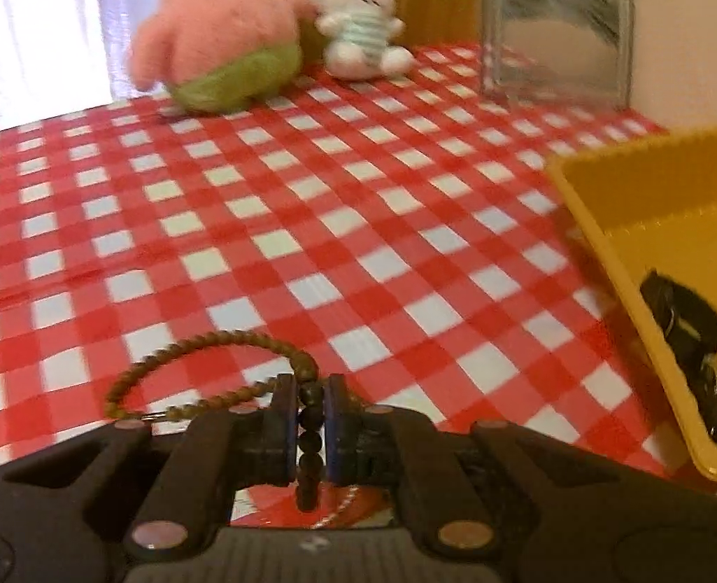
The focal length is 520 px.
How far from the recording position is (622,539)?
0.188 ft

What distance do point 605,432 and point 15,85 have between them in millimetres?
1491

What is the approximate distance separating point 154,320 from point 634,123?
607mm

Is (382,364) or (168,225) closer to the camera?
(382,364)

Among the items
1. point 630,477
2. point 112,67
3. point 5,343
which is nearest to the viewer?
point 630,477

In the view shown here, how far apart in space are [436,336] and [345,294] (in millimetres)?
65

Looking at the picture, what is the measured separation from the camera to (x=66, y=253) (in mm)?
338

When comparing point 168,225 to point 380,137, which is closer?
point 168,225

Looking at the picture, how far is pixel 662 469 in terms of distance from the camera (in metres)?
0.242

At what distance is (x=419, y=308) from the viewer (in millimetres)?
330

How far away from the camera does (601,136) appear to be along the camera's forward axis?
545mm

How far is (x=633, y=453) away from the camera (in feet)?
0.823

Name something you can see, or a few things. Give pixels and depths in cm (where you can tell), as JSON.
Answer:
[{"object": "brown bead bracelet", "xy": [215, 346]}, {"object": "white bunny plush", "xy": [359, 11], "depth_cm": 54.2}, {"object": "yellow tray", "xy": [641, 206], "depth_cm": 37.9}, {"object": "pink star plush", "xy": [215, 19], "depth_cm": 44.3}]

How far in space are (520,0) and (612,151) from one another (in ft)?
0.898

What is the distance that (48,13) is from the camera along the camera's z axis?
1.045 metres

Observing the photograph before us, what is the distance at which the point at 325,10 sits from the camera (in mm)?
539

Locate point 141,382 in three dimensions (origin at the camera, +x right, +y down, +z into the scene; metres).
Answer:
(-0.118, 0.052, 0.268)

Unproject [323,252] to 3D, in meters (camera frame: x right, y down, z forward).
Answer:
(-0.025, -0.028, 0.366)
